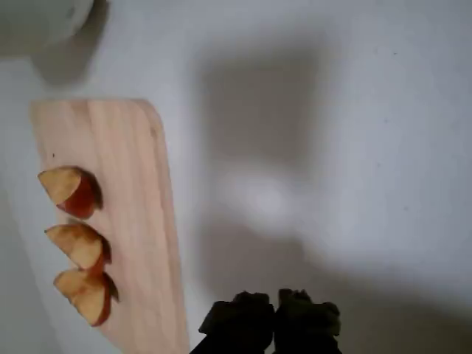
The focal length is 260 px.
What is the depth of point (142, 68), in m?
0.100
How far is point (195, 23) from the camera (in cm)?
8.2
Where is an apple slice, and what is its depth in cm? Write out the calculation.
Location: (85, 290)
Opposite edges: (69, 270), (108, 313)
Size in the image = sqrt((108 - 69)^2 + (313 - 270)^2) = 58 px
Actual size ≈ 3.8 cm
Distance from the camera = focal length * actual size / size in the image = 260 * 3.8 / 58 = 17.0 cm
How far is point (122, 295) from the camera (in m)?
0.177
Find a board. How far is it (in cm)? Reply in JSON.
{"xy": [112, 138], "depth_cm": 12.5}
